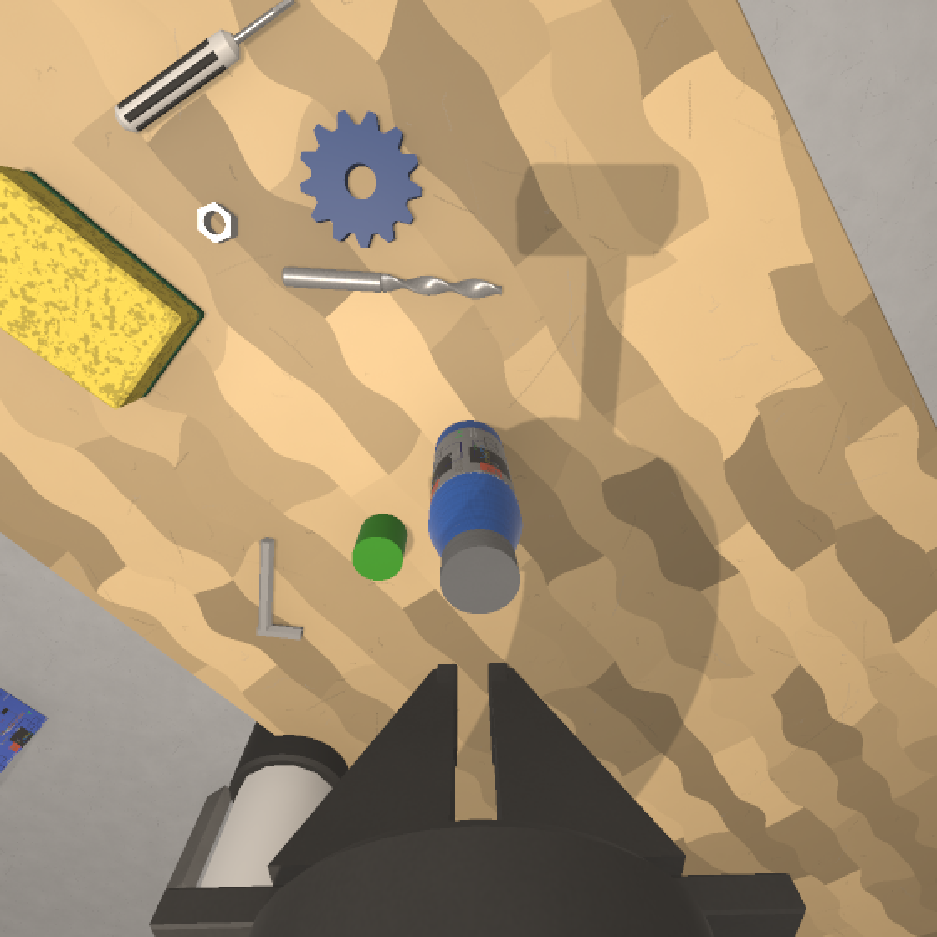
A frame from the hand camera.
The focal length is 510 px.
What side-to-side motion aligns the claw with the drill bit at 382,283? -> Left: 1.8 in.
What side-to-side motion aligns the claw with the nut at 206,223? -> Left: 5.2 in.
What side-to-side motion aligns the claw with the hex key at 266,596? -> Left: 5.3 in.
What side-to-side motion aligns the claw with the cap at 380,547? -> Left: 2.0 in.
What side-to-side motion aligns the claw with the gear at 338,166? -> Left: 2.4 in.
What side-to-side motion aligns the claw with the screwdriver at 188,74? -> Left: 4.9 in.
